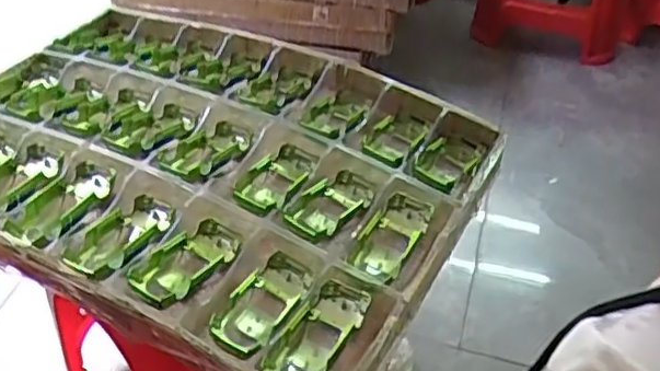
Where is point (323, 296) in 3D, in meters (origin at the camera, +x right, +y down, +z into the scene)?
(-0.007, 0.112, 0.713)

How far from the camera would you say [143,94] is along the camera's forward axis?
37.61 inches

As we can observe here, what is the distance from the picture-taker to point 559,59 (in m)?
2.121

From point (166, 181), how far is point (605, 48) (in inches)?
66.55

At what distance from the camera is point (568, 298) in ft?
4.268

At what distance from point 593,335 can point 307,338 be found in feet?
1.413

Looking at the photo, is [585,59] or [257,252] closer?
[257,252]

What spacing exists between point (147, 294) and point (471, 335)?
28.97 inches

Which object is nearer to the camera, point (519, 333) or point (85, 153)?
point (85, 153)

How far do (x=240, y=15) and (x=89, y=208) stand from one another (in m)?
1.060

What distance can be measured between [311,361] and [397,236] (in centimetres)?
19.2

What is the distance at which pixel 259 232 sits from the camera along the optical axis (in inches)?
28.94

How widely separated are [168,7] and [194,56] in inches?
27.88

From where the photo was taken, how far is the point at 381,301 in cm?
69.8

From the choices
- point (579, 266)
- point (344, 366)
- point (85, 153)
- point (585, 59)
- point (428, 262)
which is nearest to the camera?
point (344, 366)

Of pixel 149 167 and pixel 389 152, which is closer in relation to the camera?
pixel 149 167

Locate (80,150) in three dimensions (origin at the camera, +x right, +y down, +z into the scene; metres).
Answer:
(-0.294, -0.041, 0.827)

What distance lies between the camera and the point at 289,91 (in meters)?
0.985

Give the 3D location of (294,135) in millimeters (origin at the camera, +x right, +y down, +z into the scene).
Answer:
(-43, -61, 863)

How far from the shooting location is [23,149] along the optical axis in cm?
85.1

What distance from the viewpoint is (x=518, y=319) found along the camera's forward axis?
4.182ft

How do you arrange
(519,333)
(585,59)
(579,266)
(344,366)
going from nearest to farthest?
(344,366) → (519,333) → (579,266) → (585,59)

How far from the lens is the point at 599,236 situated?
1.503 m
